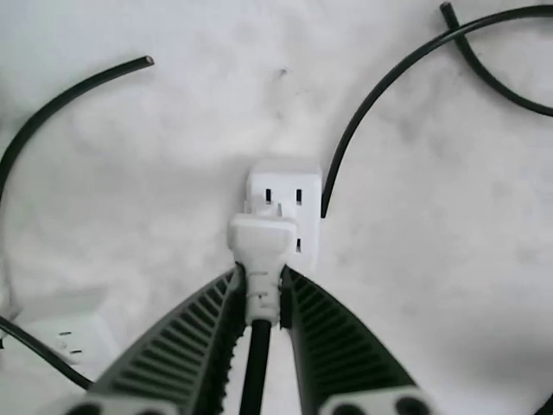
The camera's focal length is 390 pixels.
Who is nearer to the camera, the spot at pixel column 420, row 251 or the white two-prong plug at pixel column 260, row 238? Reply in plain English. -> The white two-prong plug at pixel column 260, row 238, it seems.
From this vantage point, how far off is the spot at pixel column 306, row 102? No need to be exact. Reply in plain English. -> Close to 17 centimeters.
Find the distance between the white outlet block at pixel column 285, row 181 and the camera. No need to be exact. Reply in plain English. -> About 17 centimeters from the camera.
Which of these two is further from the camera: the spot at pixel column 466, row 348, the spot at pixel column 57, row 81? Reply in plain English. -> It's the spot at pixel column 466, row 348.
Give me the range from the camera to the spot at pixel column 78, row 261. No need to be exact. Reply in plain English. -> Looks like 20 centimeters.
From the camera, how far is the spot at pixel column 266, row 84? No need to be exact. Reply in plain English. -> 17 centimeters.
